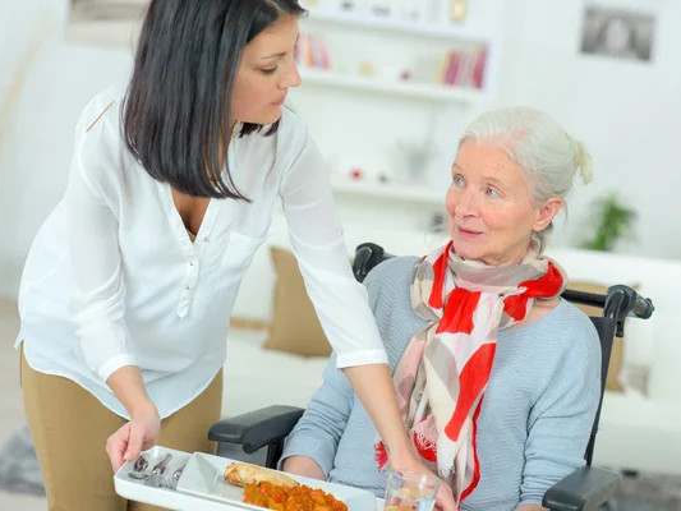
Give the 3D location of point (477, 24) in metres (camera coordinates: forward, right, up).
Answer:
(5.61, 0.76, 1.28)

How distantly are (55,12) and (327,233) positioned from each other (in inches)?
186

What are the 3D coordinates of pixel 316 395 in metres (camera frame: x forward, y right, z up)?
(1.94, -0.05, -0.27)

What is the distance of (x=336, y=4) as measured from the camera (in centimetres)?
552

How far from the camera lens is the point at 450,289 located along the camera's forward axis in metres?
1.94

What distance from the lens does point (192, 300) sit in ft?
5.32

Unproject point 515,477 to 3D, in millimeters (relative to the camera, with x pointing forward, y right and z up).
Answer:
(1775, 308, -390)

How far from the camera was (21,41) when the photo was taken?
5.87 metres

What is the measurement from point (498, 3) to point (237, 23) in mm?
4494

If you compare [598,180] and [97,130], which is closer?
[97,130]

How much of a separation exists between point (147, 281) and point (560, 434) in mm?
742

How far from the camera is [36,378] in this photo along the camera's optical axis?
1.62 metres

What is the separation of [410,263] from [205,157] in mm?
695

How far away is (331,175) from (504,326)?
3667 mm

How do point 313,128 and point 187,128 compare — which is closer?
point 187,128

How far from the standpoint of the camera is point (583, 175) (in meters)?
1.86

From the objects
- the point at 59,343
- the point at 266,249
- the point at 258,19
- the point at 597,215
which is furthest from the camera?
the point at 597,215

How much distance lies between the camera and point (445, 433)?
176 cm

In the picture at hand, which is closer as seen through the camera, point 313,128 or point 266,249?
point 266,249

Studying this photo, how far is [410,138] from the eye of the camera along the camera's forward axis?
568cm

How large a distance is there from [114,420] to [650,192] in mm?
4576

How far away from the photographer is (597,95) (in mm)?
5649

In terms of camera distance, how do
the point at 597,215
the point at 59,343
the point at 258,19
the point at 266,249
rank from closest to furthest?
the point at 258,19, the point at 59,343, the point at 266,249, the point at 597,215
